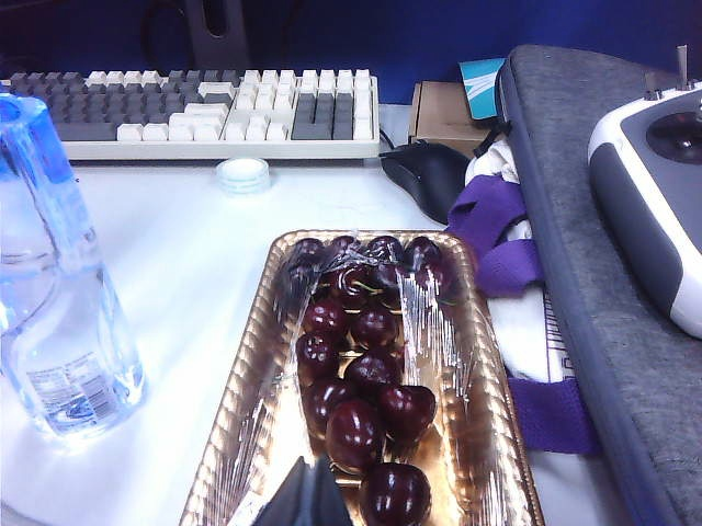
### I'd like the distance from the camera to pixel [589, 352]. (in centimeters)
22

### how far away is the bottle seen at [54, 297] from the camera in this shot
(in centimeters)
20

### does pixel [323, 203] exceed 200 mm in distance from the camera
yes

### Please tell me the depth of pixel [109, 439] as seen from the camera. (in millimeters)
247

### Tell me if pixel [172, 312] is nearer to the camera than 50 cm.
yes

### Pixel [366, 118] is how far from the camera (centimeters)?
48

